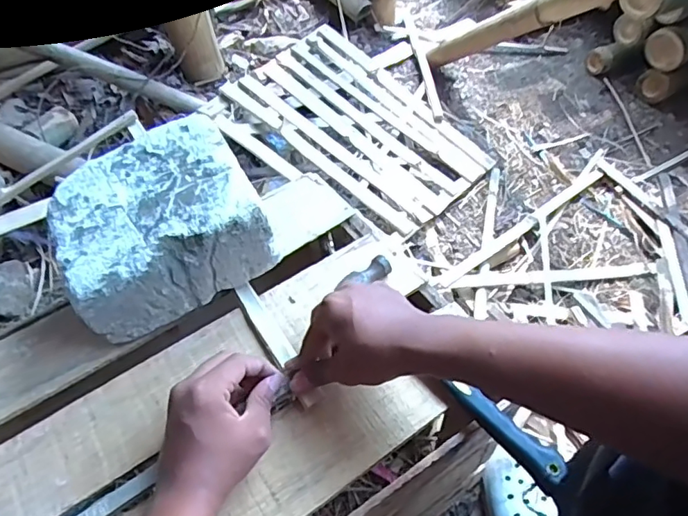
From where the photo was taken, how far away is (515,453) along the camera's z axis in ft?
1.475

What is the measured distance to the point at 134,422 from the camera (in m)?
0.489

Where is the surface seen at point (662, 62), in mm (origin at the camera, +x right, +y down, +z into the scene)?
(717, -441, 1199)

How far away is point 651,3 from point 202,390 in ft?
3.550

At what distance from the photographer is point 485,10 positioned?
1491 mm

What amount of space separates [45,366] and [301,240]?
291 mm

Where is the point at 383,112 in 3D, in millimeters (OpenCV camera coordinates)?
(87, -315, 1157)

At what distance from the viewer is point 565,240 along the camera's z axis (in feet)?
3.426

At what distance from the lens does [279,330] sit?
538 millimetres

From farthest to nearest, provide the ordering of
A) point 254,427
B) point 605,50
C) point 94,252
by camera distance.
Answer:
point 605,50, point 94,252, point 254,427

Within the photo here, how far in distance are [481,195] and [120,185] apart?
74.3 centimetres

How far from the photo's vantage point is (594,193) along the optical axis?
1.097 meters

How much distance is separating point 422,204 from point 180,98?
557 mm

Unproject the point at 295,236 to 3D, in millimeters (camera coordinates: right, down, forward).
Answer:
(-56, -24, 609)

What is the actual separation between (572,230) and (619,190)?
0.143m

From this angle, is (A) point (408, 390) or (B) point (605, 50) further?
(B) point (605, 50)

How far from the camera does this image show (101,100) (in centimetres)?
117.1

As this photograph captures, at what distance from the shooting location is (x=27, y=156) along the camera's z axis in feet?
3.289

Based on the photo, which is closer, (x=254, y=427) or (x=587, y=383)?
(x=587, y=383)

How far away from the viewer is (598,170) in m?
1.114

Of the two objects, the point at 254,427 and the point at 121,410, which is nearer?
the point at 254,427

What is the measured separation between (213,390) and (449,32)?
1.240m

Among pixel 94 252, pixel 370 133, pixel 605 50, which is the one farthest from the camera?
pixel 605 50
